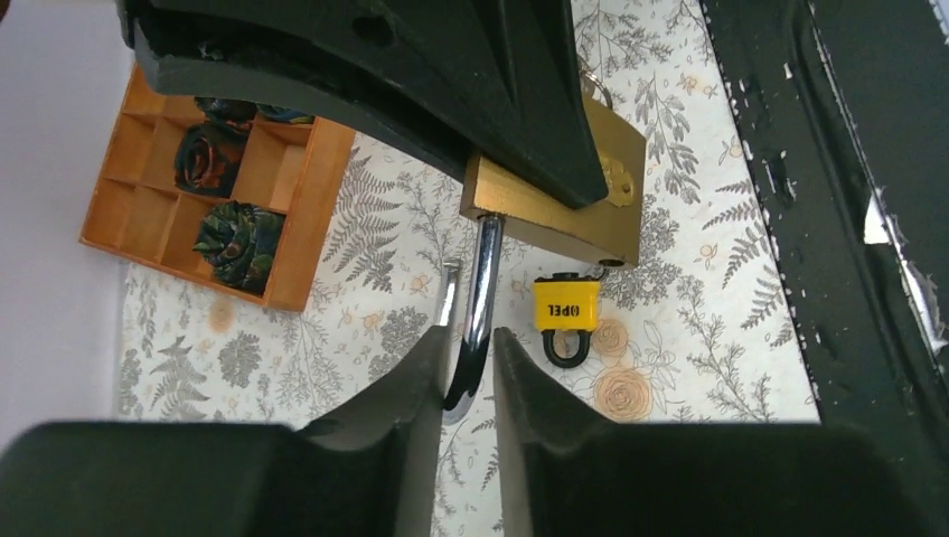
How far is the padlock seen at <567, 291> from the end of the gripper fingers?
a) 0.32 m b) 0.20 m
b) 0.20 m
